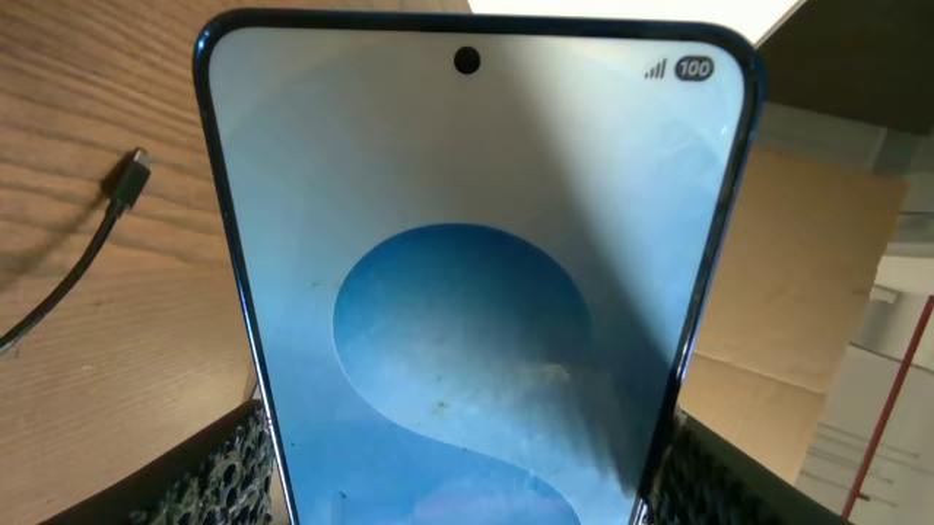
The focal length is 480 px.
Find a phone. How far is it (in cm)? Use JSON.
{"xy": [477, 165], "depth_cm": 7.0}
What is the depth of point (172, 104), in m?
0.247
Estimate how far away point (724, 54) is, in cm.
6.2
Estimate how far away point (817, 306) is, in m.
0.856
